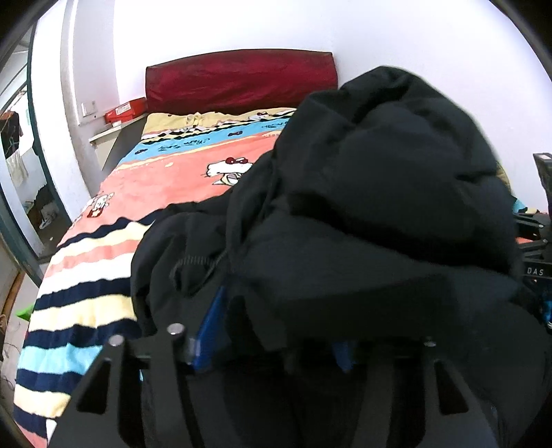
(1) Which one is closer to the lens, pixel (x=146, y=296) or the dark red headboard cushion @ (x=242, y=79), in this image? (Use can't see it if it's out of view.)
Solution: pixel (x=146, y=296)
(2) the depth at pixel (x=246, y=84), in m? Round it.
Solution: 1.23 m
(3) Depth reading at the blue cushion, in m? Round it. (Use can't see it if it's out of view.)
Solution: can't see it
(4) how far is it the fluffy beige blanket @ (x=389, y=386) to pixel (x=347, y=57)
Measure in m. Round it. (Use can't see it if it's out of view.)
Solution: can't see it
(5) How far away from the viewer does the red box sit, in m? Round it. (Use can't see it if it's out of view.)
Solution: 0.96 m
